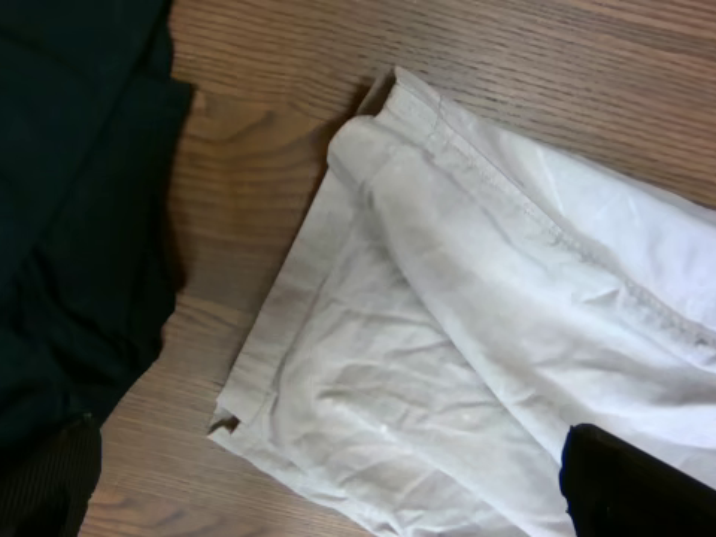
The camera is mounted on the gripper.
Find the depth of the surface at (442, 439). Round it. ~32 cm
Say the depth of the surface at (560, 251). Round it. ~28 cm
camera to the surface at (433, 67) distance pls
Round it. ~27 cm
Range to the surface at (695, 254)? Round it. ~29 cm
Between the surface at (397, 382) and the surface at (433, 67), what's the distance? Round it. ~19 cm
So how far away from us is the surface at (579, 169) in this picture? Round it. ~27 cm
